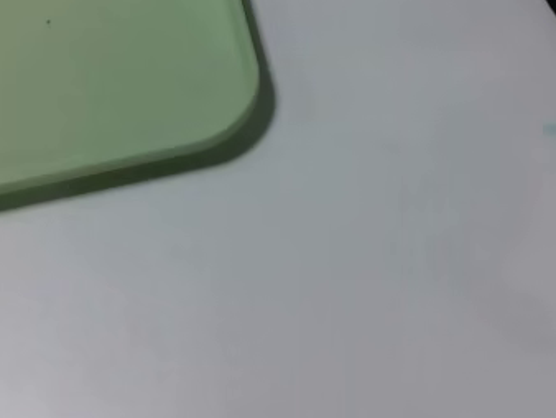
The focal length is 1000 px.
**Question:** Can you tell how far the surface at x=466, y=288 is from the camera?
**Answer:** 15.0 inches

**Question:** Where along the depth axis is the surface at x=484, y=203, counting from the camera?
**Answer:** 15.7 inches

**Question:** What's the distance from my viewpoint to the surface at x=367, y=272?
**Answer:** 15.2 inches

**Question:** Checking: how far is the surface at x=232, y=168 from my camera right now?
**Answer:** 16.2 inches

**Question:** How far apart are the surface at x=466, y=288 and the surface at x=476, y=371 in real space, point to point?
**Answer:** 1.2 inches

